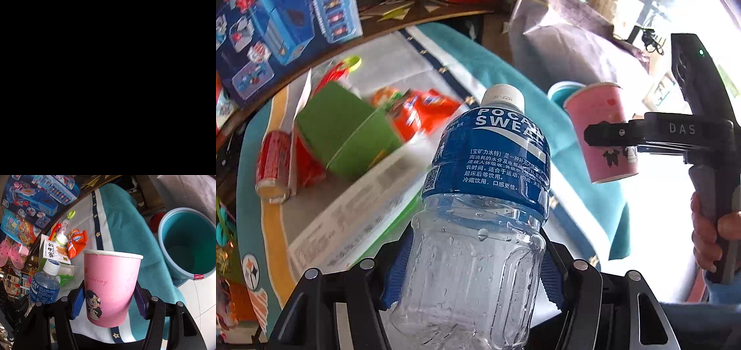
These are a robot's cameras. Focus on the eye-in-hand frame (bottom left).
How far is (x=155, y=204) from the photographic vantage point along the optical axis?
500mm

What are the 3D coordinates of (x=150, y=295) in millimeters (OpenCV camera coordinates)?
(43, 33, 82)

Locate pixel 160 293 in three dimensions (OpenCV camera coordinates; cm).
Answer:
(10.0, 6.1, 15.0)

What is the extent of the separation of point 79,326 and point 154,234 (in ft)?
2.407

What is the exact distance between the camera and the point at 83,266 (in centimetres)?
26.8

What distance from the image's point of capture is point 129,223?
0.736 ft

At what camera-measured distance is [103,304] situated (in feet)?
0.274

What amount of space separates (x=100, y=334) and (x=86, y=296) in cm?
16.9

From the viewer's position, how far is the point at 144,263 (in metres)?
0.182

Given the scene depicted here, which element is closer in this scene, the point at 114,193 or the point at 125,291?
the point at 125,291

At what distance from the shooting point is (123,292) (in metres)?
0.083

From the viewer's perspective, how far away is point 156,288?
157 mm

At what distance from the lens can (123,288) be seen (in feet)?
0.271

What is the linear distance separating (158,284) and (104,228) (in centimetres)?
21.1

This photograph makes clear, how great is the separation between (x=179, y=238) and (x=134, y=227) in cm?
27.7

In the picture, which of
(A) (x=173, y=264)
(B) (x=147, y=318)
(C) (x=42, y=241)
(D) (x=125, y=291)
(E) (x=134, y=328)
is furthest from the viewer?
(C) (x=42, y=241)

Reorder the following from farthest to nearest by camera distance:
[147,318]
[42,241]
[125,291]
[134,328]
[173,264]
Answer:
[42,241], [173,264], [134,328], [125,291], [147,318]

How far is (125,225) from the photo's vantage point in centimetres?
22.9

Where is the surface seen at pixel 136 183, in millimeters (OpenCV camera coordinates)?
(166, -471, 374)

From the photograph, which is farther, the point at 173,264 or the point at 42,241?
the point at 42,241

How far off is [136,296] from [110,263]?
5.0 centimetres

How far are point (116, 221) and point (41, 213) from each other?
1.829ft

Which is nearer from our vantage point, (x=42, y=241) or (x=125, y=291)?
(x=125, y=291)
